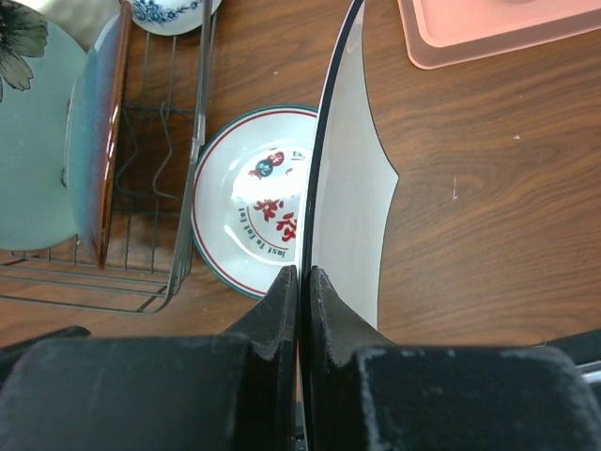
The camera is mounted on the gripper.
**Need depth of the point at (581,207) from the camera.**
0.37 meters

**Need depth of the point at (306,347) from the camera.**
0.11 meters

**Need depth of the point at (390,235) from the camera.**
0.39 meters

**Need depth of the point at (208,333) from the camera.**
0.40 meters

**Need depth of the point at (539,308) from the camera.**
0.37 meters

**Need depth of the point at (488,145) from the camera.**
0.38 meters

